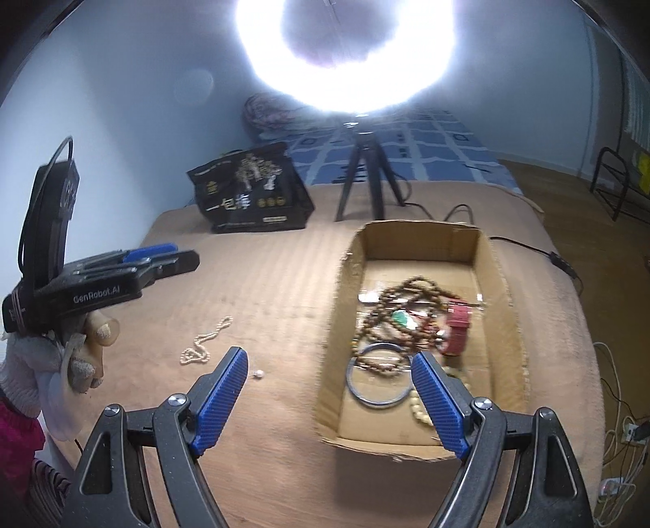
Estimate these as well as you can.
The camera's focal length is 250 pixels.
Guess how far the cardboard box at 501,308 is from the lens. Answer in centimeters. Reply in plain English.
Seen from the camera, the cardboard box at 501,308 lies at a depth of 21.3 centimeters.

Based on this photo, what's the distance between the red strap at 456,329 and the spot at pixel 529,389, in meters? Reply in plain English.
The spot at pixel 529,389 lies at a distance from the red strap at 456,329 of about 0.126 meters.

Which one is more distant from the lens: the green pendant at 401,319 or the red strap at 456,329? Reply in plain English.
Of the pair the green pendant at 401,319 and the red strap at 456,329, the one farther out is the green pendant.

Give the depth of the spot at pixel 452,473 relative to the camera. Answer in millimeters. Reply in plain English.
Relative to the camera, the spot at pixel 452,473 sits at a depth of 159 millimeters.

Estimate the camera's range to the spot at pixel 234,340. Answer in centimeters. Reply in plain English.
The camera is separated from the spot at pixel 234,340 by 31.1 centimeters.

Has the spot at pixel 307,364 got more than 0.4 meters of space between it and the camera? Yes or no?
no

